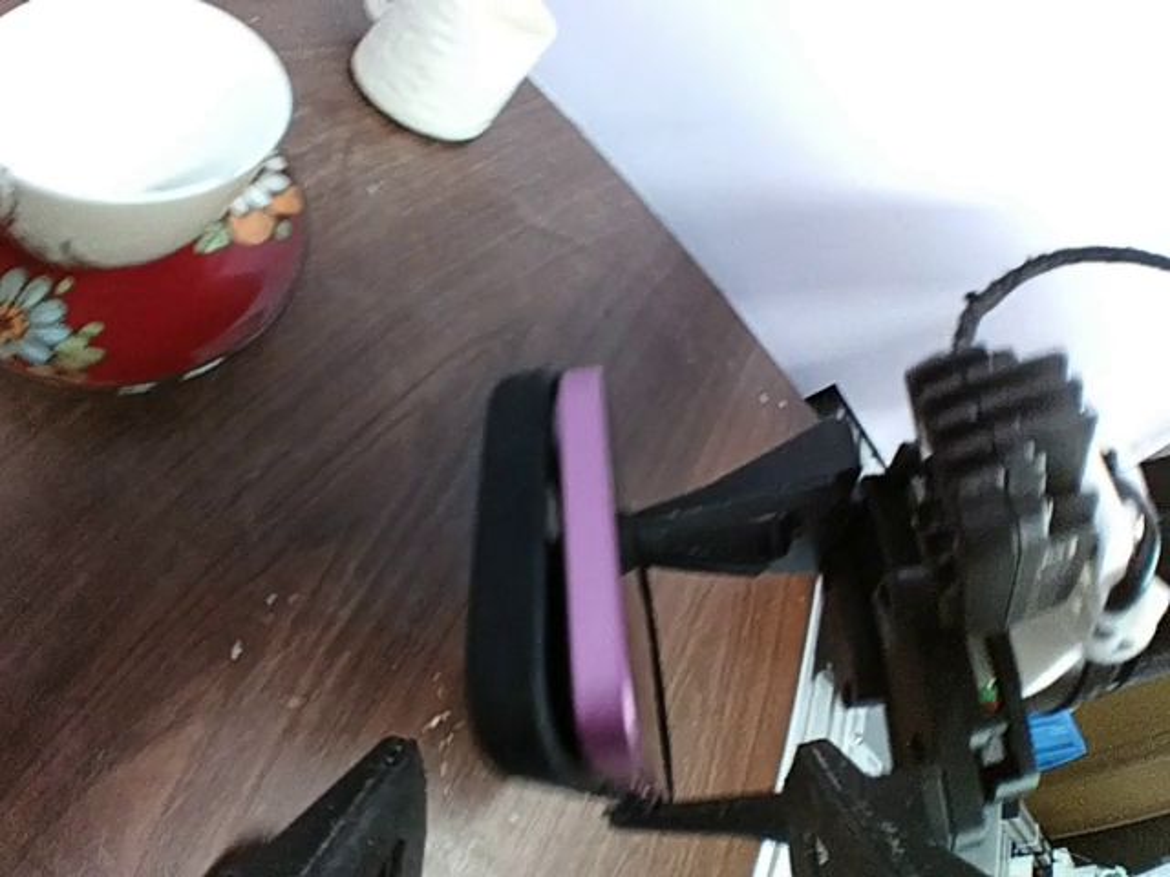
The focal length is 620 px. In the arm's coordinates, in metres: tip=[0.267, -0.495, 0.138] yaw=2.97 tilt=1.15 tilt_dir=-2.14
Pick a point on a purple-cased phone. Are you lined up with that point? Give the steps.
Purple-cased phone: pixel (611, 658)
Spot straight below the gripper: (356, 774)
Gap right in the picture: about -0.018 m (as if seen from straight overhead; perspective puts the point's pixel right of the landing spot)
Gap up in the picture: about 0.014 m
Picture right, in the arm's axes = (cos(yaw), sin(yaw)) = (cos(2.97), sin(2.97)) = (-0.985, 0.171)
Picture up, in the arm's axes = (-sin(yaw), cos(yaw)) = (-0.171, -0.985)
Move = gap right * picture right + gap up * picture up = -0.018 * (-0.985, 0.171) + 0.014 * (-0.171, -0.985) = (0.015, -0.017) m
Target = tip + move = (0.267, -0.495) + (0.015, -0.017) = (0.282, -0.512) m
Length of the move = sqrt(0.015^2 + (-0.017)^2) = 0.023 m
Lined up (within 0.02 m)? 0.023 >= 0.02, so no
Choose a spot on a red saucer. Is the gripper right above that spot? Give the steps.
Red saucer: pixel (128, 329)
Spot straight below the gripper: (356, 774)
Gap right in the picture: about -0.120 m
Gap up in the picture: about 0.120 m
Picture right, in the arm's axes = (cos(yaw), sin(yaw)) = (cos(2.97), sin(2.97)) = (-0.985, 0.171)
Picture up, in the arm's axes = (-sin(yaw), cos(yaw)) = (-0.171, -0.985)
Move = gap right * picture right + gap up * picture up = -0.120 * (-0.985, 0.171) + 0.120 * (-0.171, -0.985) = (0.098, -0.139) m
Target = tip + move = (0.267, -0.495) + (0.098, -0.139) = (0.365, -0.634) m
Length of the move = sqrt(0.098^2 + (-0.139)^2) = 0.170 m
Lined up (within 0.02 m)? 0.170 >= 0.02, so no
